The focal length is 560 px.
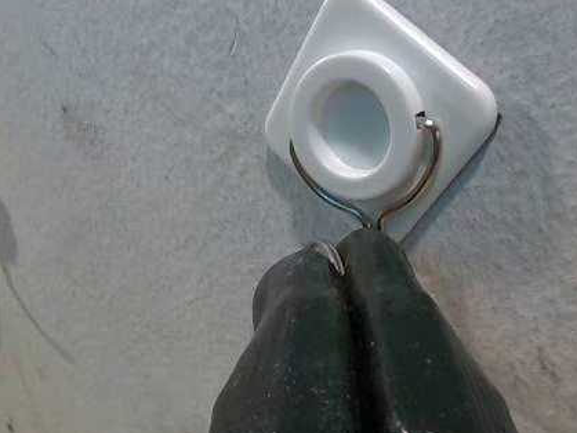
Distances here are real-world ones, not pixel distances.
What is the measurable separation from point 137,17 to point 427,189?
9.4cm

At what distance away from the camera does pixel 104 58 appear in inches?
6.60

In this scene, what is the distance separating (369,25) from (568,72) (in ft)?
0.12

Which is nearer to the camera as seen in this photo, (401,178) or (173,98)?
(401,178)

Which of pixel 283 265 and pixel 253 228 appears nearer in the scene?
pixel 283 265

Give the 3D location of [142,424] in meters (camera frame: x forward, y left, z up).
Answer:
(0.224, 0.059, -0.085)

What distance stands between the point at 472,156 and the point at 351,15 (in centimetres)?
3.6

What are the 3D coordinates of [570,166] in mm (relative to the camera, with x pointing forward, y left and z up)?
(96, -49, 9)

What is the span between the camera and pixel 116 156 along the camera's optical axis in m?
0.18

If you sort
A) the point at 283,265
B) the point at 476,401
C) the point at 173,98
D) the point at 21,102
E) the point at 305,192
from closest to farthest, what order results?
the point at 476,401 < the point at 283,265 < the point at 305,192 < the point at 173,98 < the point at 21,102

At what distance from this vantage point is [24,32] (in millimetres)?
190

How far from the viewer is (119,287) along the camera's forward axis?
20.3 cm

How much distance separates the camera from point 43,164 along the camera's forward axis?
0.686ft

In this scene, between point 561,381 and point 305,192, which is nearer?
point 561,381

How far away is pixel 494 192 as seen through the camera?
10.5cm

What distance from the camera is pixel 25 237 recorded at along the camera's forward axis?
23.8 cm

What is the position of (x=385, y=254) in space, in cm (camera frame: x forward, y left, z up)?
(10.1, -1.8, -0.7)

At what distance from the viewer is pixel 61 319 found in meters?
0.24

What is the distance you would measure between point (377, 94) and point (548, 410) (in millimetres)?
73

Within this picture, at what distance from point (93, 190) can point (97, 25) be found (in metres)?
0.06

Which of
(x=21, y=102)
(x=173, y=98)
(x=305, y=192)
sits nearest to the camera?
(x=305, y=192)

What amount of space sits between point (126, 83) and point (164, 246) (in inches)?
1.97

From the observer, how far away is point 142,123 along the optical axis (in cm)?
16.6
